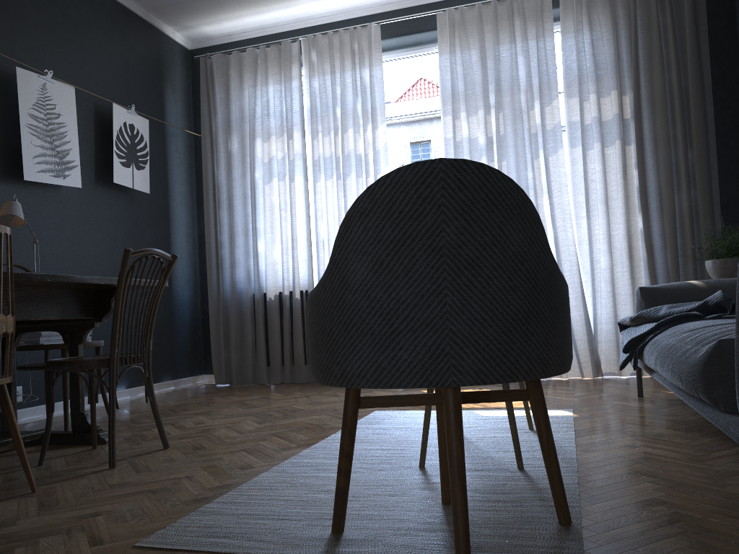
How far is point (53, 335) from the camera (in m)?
3.470
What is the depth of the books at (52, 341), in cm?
346.2
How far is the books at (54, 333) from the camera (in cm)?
347.0
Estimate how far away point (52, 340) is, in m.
3.454
